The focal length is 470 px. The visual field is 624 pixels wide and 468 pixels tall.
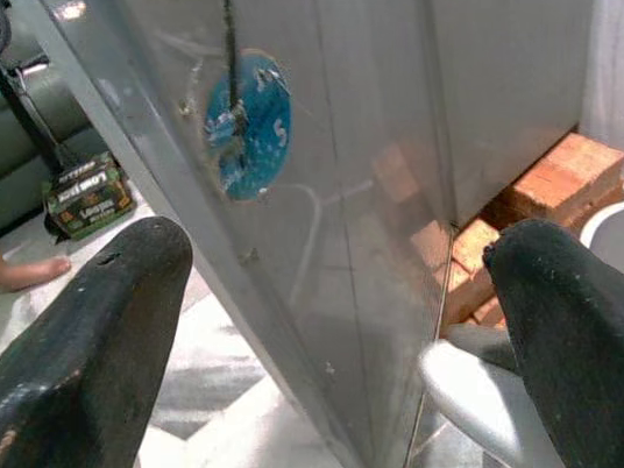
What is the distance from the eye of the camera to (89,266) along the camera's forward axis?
7.6 centimetres

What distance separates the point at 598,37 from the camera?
77.8 cm

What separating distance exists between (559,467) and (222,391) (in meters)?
0.934

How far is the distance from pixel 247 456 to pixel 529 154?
73.1 cm

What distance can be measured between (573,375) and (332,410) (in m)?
0.367

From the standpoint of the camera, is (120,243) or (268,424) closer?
(120,243)

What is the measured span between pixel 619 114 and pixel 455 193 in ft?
1.234

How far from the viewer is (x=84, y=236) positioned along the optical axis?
1.527m

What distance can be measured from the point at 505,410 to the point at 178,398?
3.218 ft

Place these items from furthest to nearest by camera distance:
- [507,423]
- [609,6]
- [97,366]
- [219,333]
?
[219,333] → [609,6] → [507,423] → [97,366]

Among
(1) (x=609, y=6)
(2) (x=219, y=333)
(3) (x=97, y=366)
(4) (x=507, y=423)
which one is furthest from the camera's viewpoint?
(2) (x=219, y=333)

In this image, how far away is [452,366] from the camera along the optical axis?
0.114 m

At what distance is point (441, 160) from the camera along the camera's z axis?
2.215 ft

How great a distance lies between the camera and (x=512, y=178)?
0.810 meters

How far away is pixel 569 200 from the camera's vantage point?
789mm

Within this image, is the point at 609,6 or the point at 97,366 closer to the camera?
the point at 97,366

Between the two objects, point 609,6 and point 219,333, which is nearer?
point 609,6

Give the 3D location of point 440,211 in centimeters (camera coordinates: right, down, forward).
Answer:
(19.5, -3.5, 70.9)

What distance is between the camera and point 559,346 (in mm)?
77

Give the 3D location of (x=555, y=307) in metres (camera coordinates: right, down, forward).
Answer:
(0.040, 0.012, 0.076)

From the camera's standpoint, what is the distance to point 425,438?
0.773 meters

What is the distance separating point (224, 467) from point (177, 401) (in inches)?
7.55

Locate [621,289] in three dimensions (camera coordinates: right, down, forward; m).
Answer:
(0.047, 0.008, 0.070)
